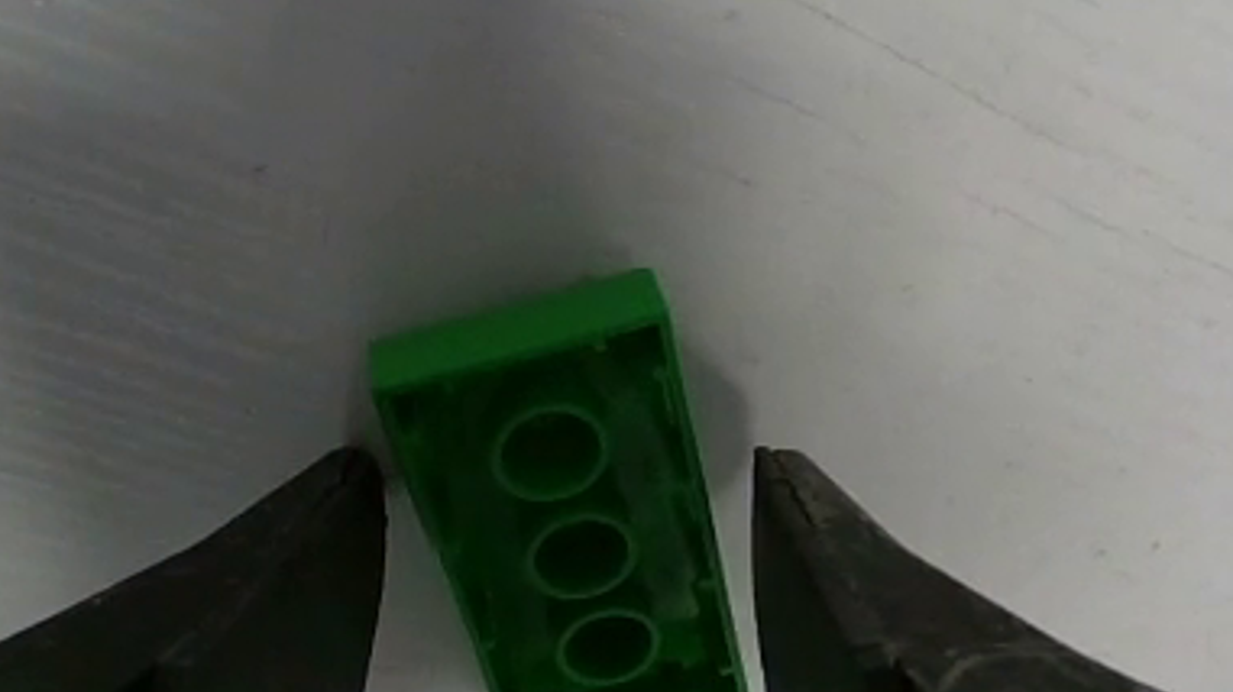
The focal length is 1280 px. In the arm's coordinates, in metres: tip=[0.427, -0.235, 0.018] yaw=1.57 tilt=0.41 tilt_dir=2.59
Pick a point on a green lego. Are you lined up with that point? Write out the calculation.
Green lego: at (561, 515)
Spot straight below the gripper: (561, 475)
Error right in the image ≈ -0.001 m
Error up in the image ≈ -0.002 m
Image right, in the arm's axes = (cos(yaw), sin(yaw)) = (cos(1.57), sin(1.57)) = (0.001, 1.000)
Image up, in the arm's axes = (-sin(yaw), cos(yaw)) = (-1.000, 0.001)
Move = error right × image right + error up × image up = -0.001 × (0.001, 1.000) + (-0.002) × (-1.000, 0.001) = (0.002, -0.001) m
Goal = tip + move = (0.427, -0.235) + (0.002, -0.001) = (0.429, -0.236) m
Distance to move = √(0.002² + (-0.001)²) = 0.002 m
Lined up (within 0.02 m)? 0.002 < 0.02, so yes
